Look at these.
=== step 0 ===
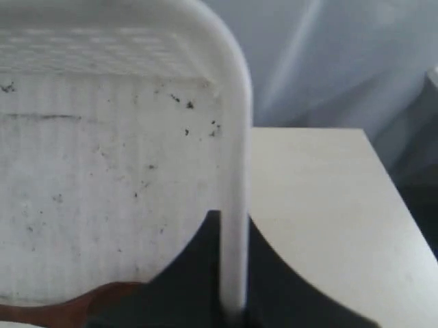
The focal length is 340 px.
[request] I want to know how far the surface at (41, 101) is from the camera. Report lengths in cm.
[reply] 19
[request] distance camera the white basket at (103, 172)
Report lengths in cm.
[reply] 20
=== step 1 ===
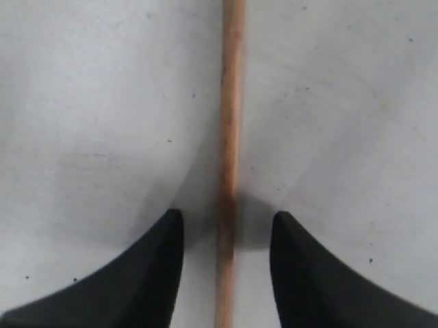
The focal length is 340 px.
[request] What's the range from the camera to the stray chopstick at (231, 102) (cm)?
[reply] 10
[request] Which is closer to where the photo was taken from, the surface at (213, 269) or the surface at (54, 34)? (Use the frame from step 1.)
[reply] surface at (54, 34)
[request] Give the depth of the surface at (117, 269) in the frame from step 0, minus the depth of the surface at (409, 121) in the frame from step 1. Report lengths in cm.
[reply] 9
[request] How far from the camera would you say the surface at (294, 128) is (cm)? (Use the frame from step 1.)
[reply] 11
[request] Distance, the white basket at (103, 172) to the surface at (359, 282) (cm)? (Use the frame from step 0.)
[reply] 36
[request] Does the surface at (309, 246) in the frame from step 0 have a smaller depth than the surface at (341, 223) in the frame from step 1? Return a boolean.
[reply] false
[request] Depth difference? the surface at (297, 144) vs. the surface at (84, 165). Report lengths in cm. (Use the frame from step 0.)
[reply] 33
